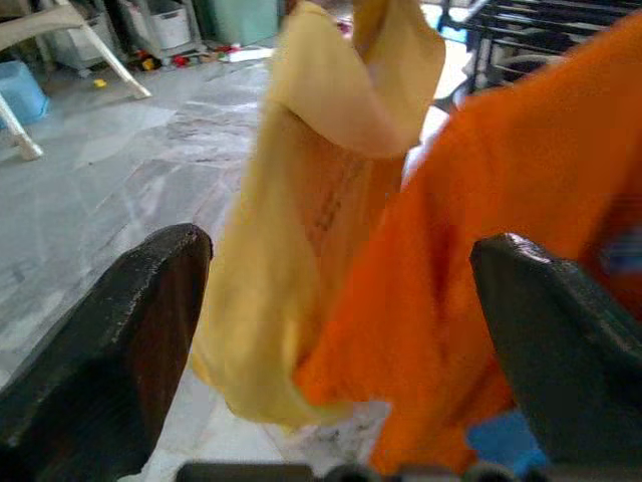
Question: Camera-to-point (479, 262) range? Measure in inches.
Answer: About 3.9 inches.

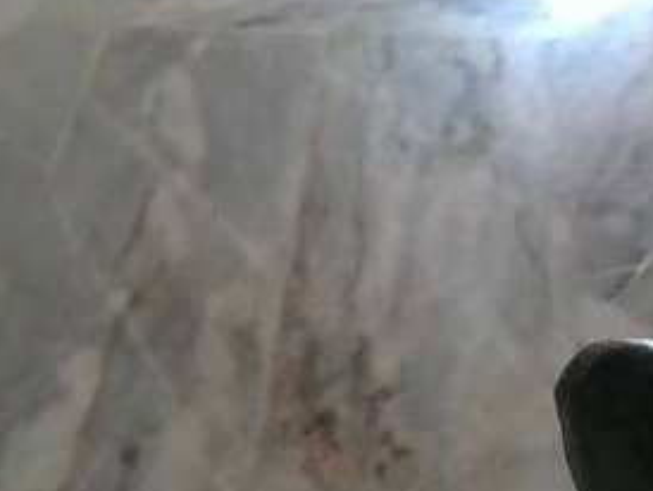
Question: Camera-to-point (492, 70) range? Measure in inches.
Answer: About 52.6 inches.

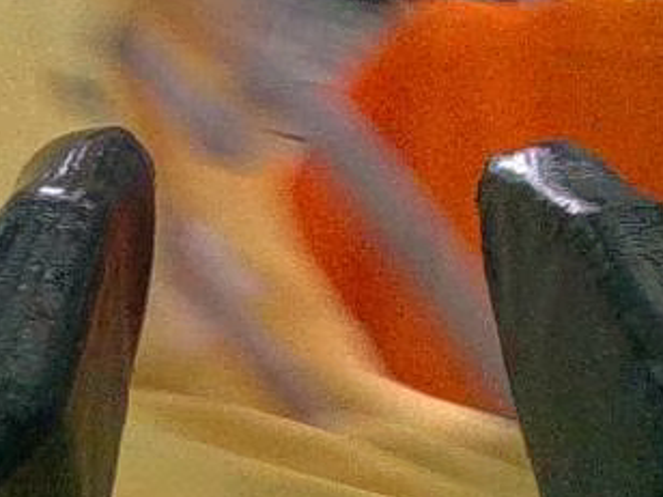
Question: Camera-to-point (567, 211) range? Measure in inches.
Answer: About 3.2 inches.

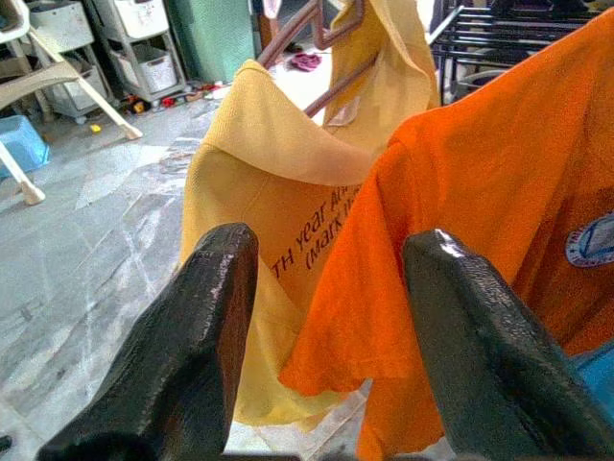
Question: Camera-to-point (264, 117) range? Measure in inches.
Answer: About 9.2 inches.

